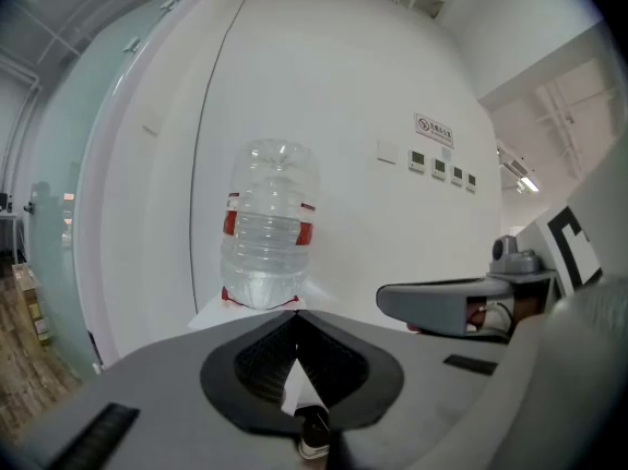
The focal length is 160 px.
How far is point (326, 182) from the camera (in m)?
0.616
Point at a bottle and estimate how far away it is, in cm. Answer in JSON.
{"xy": [267, 230], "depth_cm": 36.6}
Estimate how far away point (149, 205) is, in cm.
57.8
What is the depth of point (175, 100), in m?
0.573
